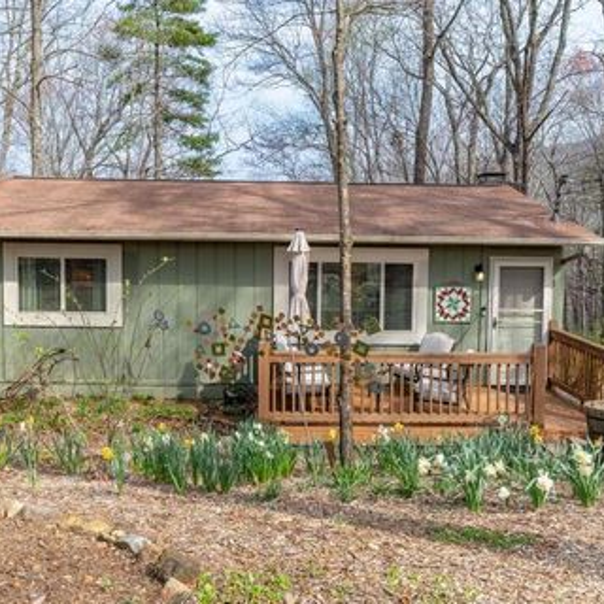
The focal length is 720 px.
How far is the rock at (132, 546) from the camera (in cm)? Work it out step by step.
Endpoints: (118, 536), (144, 550)
True span: about 14.9 cm
Span in pixels = sqrt((144 - 118)^2 + (550 - 536)^2) = 30 px
Distance = focal length * true span / span in pixels = 720 * 14.9 / 30 = 357.6 cm
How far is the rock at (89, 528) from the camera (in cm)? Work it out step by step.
Endpoints: (63, 519), (109, 532)
True span: about 25.7 cm
Span in pixels = sqrt((109 - 63)^2 + (532 - 519)^2) = 48 px
Distance = focal length * true span / span in pixels = 720 * 25.7 / 48 = 385.5 cm
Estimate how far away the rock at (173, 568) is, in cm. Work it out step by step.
Endpoints: (146, 567), (200, 567)
True span: about 24.4 cm
Span in pixels = 200 - 146 = 54 px
Distance = focal length * true span / span in pixels = 720 * 24.4 / 54 = 325.3 cm
